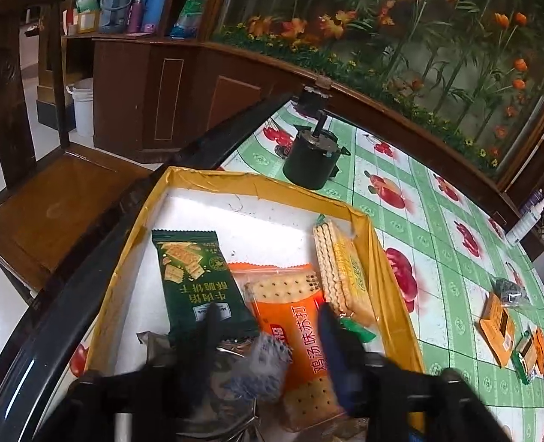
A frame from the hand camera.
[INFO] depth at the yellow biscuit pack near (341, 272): 183 mm.
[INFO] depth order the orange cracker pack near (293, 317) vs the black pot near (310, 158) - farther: The black pot.
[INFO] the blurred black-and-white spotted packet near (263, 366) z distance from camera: 128 mm.
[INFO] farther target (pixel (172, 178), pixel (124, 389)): Pixel (172, 178).
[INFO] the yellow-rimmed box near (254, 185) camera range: 215 mm.
